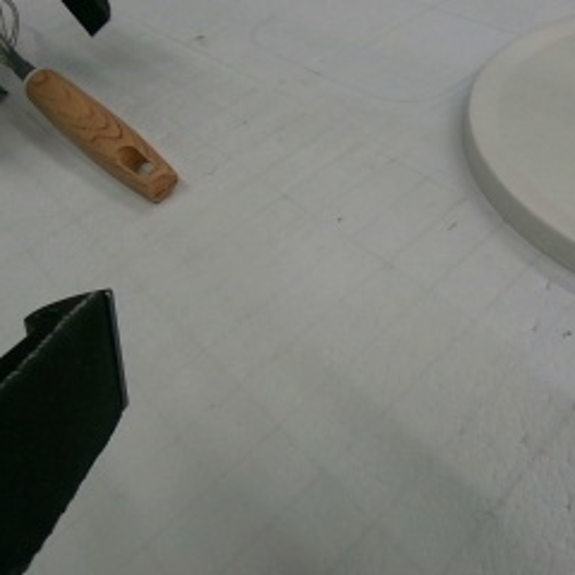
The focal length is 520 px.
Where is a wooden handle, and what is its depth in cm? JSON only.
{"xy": [82, 118], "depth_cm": 24.5}
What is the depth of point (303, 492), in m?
0.144
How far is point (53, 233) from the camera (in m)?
0.223
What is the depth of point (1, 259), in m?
0.216
